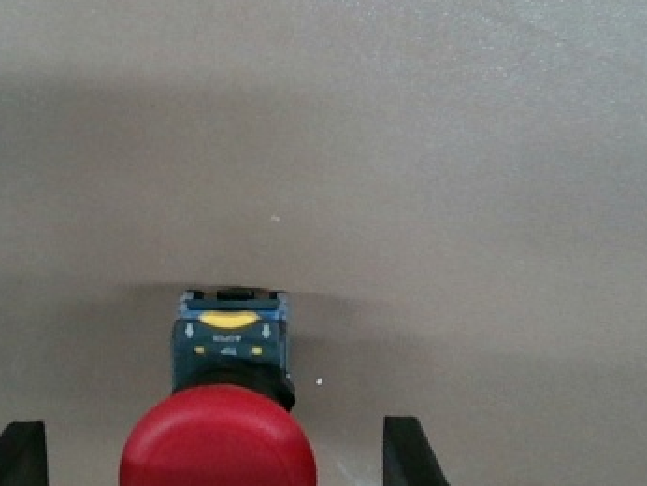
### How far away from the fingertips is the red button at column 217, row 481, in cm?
2.4 centimeters

